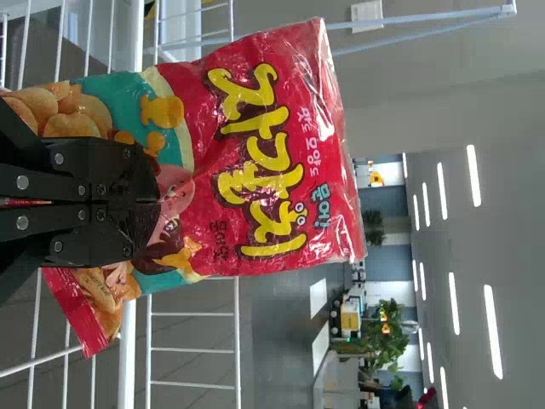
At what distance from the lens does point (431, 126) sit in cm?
151.6

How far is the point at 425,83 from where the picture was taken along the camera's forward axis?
47.61 inches

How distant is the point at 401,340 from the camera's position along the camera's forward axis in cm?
771.4

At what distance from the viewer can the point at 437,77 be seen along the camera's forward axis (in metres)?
1.197

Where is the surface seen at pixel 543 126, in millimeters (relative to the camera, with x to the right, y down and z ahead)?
(1286, -354, 1566)

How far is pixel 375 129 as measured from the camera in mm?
1540

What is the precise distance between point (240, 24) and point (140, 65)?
1342 mm

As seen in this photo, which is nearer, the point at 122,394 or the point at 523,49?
the point at 122,394

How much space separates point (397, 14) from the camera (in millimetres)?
1275

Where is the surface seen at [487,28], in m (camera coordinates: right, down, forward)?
(0.756, -0.606, 1.160)

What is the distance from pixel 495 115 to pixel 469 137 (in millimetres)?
268

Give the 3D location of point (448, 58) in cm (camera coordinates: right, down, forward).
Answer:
(63.4, -51.4, 119.1)

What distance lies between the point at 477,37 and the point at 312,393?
5425mm

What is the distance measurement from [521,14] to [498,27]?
0.256 feet

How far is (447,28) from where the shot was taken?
1.040 meters

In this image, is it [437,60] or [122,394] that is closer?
[122,394]

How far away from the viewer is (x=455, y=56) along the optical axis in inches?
46.63

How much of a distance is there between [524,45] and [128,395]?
1.465 meters

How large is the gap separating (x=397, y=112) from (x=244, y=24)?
0.768 m

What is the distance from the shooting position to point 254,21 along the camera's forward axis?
1.463 meters
